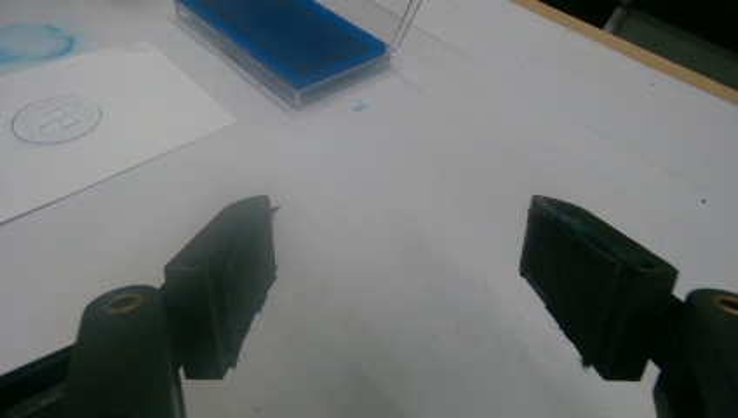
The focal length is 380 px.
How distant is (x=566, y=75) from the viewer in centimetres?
31.5

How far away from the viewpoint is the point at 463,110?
0.260 meters

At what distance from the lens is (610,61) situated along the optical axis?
34.3 cm

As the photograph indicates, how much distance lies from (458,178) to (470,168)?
0.53 inches

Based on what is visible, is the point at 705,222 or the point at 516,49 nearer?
the point at 705,222

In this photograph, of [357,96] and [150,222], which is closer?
[150,222]

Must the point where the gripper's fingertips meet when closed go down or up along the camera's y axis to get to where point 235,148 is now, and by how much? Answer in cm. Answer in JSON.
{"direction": "up", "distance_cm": 3.9}

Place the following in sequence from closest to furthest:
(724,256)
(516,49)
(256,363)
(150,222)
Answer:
(256,363)
(150,222)
(724,256)
(516,49)

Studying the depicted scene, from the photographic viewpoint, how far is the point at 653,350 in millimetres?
69

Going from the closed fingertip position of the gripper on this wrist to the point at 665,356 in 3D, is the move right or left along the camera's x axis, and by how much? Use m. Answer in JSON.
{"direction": "right", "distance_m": 0.044}

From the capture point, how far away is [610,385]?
15.2cm

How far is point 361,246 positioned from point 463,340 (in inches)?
2.36

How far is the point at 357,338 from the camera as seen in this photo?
0.488ft

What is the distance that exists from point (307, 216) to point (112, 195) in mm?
90

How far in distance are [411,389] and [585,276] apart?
0.087m

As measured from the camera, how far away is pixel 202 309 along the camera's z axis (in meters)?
0.066

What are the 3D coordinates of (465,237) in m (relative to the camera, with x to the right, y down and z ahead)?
(0.049, 0.015, 0.189)

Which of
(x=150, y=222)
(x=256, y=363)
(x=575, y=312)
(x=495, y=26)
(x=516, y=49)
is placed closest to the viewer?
(x=575, y=312)

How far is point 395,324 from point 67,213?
150 mm

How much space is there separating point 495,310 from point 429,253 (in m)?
0.038

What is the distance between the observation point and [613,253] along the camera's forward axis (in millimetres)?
71

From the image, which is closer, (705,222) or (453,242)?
(453,242)

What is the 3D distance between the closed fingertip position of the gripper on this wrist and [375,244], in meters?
0.067

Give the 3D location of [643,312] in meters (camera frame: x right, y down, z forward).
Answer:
(0.050, 0.019, 0.068)

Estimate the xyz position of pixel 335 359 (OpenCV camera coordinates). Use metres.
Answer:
(-0.013, 0.057, 0.142)

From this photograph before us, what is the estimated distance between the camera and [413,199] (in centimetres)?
20.0

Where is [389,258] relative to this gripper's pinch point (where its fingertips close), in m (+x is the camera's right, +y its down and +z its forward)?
(0.001, 0.016, 0.062)
